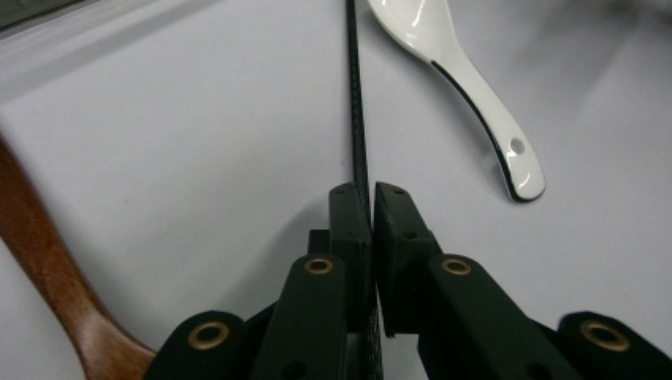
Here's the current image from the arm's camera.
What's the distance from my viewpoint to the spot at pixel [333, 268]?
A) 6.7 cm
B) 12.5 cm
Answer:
A)
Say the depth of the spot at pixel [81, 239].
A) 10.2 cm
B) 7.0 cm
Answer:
A)
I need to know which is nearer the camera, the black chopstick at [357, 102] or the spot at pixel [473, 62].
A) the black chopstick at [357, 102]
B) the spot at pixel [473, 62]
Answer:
A)
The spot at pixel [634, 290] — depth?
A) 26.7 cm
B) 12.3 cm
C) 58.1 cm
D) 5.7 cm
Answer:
B)
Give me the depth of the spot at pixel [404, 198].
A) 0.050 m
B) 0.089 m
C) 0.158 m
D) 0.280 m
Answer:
B)
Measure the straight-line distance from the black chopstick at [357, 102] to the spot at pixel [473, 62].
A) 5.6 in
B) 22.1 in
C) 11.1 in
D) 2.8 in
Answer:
D)
